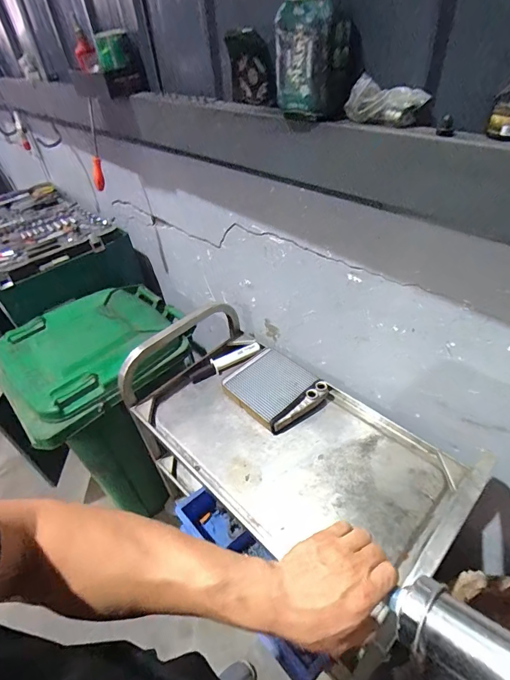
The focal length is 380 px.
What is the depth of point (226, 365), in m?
1.077
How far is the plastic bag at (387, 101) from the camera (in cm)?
52.6
